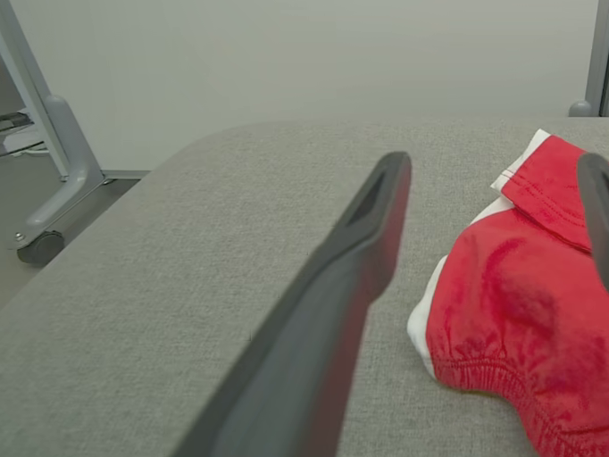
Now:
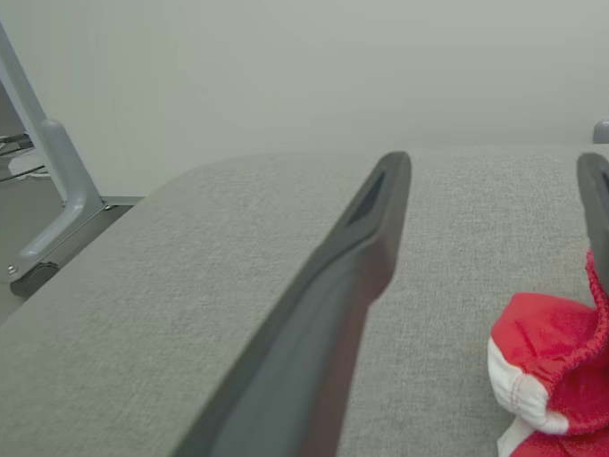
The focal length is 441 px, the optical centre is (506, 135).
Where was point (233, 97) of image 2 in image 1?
[233, 76]
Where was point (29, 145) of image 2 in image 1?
[26, 122]
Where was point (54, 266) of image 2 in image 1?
[59, 235]
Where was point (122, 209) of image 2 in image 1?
[122, 184]
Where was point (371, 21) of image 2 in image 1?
[365, 6]
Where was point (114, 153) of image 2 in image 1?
[116, 129]
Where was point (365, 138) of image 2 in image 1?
[358, 116]
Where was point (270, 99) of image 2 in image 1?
[268, 78]
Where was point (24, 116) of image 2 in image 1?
[25, 93]
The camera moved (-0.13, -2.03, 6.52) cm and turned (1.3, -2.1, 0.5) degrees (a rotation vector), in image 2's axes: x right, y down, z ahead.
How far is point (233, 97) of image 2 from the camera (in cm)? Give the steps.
Match in image 1: (233, 76)
Lens distortion: small
Corrected for the turn = (233, 76) rotated by (-1.3, 2.1, -0.5) degrees = (255, 90)
Disparity in x = 255 - 233 = 22 px
Pixels from centre = 255 - 506 = -251 px
Depth = (focal length * move right - pixels from centre * move ahead) / disparity = (441 * (-0.13) - (-251) * 6.52) / 22 = (-57.33 - (-1636.52)) / 22 = 1579.19 / 22 = 71.8 cm
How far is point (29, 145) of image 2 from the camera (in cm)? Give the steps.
Match in image 1: (26, 122)
Lens distortion: too large to triangulate
Depth by eye ≈ 108.4 cm
